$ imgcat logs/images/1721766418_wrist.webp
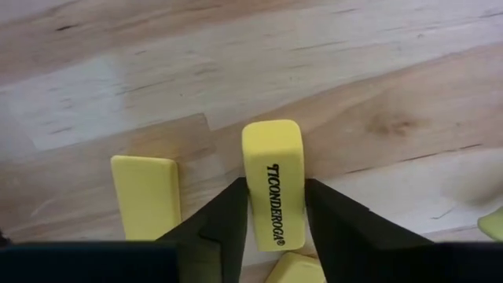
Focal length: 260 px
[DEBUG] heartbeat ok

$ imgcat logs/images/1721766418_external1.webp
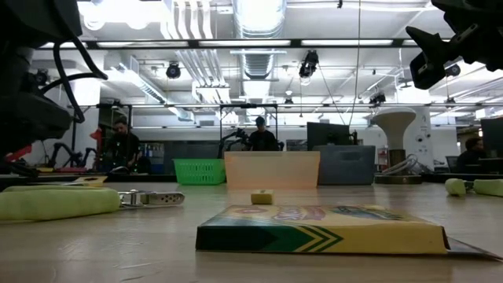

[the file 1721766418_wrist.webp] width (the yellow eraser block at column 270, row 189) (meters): 0.021
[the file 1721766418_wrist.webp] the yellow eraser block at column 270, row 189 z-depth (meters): 0.098
